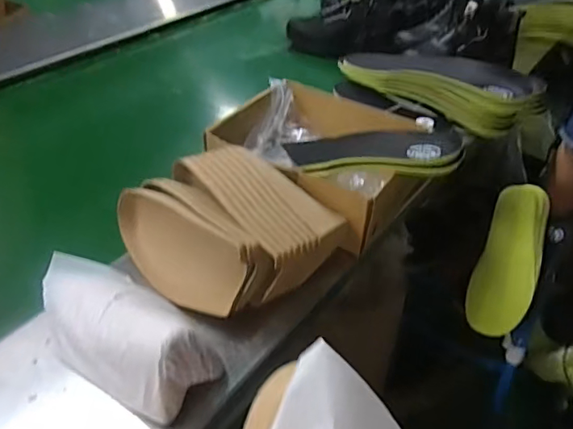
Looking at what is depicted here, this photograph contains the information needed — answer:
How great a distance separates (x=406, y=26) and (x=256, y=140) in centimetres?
52.2

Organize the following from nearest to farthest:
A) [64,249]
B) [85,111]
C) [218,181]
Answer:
[218,181] < [85,111] < [64,249]

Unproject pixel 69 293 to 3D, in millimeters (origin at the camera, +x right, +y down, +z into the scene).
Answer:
(-238, 86, 560)

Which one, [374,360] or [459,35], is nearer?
[374,360]

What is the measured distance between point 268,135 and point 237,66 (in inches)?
18.75

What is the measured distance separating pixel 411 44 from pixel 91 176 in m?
0.85

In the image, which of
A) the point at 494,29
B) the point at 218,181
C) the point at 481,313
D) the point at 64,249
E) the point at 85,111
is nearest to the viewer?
the point at 218,181

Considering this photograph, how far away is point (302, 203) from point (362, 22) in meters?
0.67

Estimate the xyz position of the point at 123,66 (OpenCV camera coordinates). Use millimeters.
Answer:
(-378, -344, 1189)

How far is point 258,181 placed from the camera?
600mm

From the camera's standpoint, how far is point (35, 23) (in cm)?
131.3

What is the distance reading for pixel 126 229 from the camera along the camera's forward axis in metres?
0.64

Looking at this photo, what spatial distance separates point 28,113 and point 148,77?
272mm

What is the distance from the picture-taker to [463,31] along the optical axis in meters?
1.08

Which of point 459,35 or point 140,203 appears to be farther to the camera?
point 459,35

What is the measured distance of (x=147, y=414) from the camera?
47.7 cm

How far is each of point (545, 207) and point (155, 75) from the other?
2.894 ft

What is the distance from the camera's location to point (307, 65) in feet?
3.90

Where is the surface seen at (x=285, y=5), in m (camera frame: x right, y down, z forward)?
(-0.003, -0.461, 1.126)

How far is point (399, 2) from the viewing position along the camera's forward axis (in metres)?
1.07

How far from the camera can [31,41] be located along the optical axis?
1.33m

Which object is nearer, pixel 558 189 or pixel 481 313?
pixel 481 313

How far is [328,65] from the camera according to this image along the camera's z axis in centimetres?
117.4
